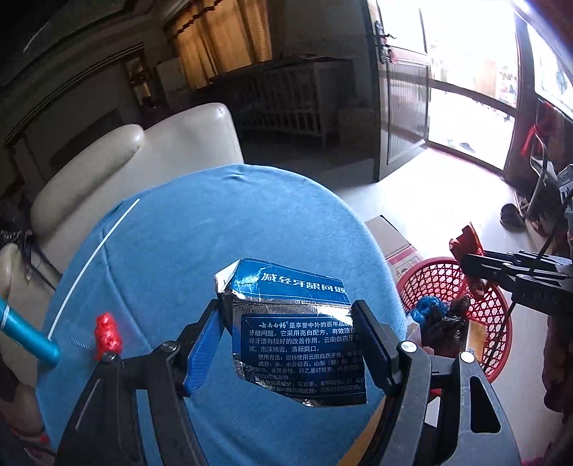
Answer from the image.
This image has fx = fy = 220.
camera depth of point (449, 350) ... 25.8cm
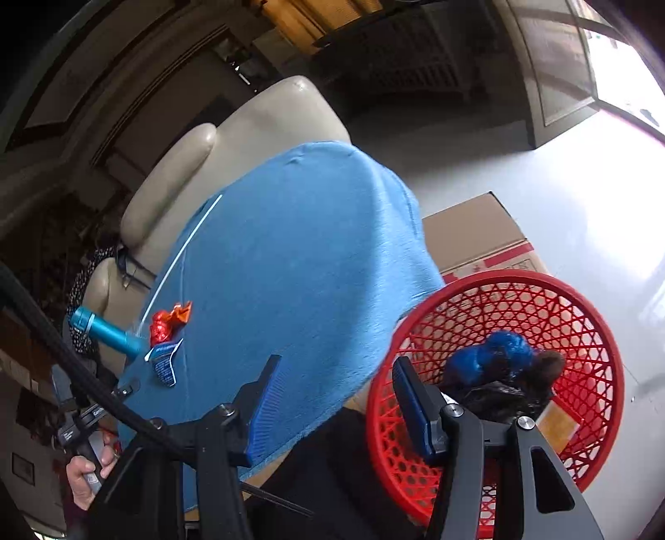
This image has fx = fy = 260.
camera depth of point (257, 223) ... 42.7cm
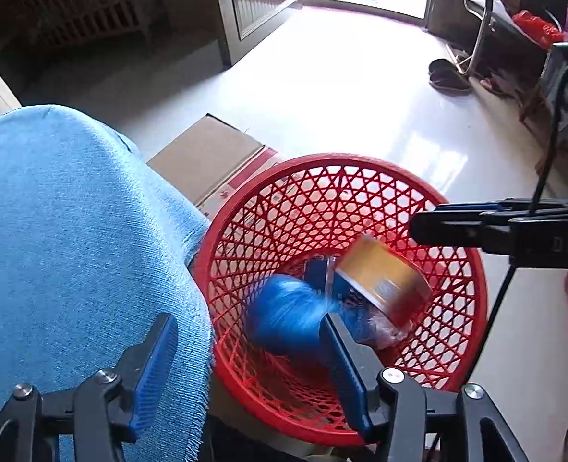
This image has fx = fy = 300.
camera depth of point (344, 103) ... 110.6cm
